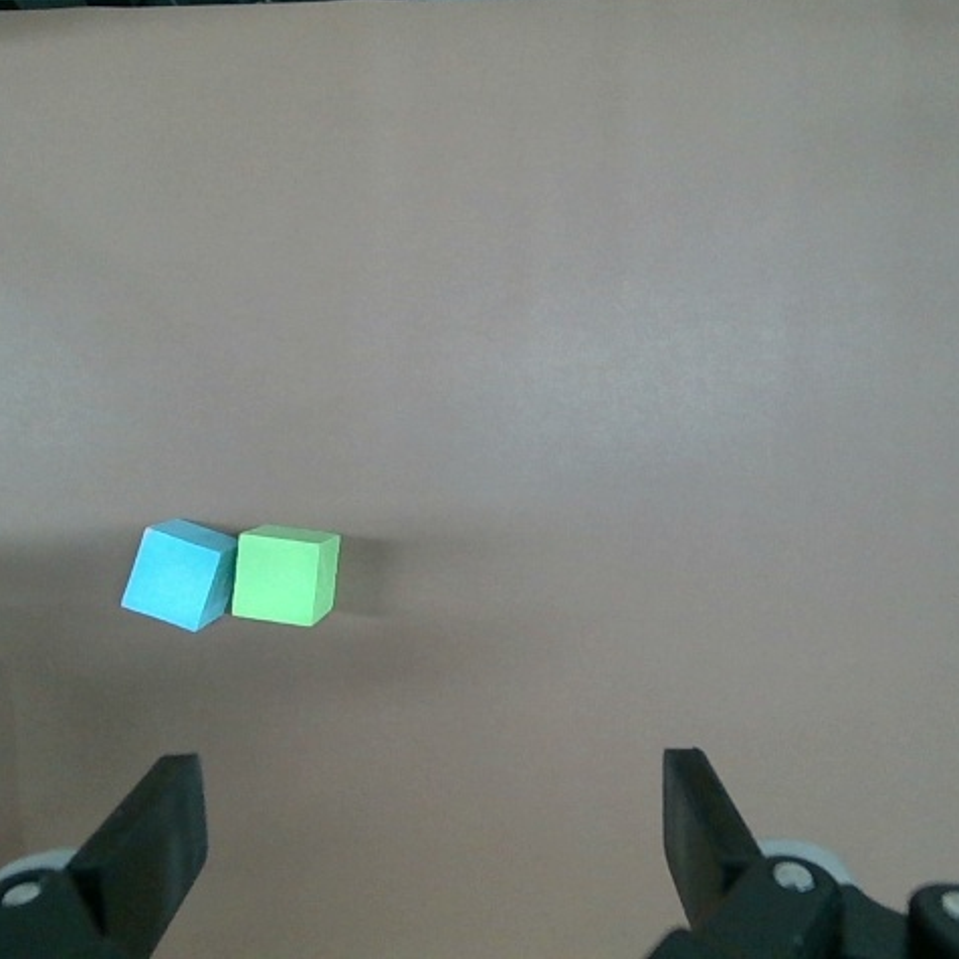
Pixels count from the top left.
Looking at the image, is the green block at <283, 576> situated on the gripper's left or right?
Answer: Left.
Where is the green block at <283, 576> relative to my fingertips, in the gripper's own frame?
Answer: Left 0.131 m; down 0.056 m; forward 0.390 m.
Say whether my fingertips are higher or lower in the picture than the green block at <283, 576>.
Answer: Lower.
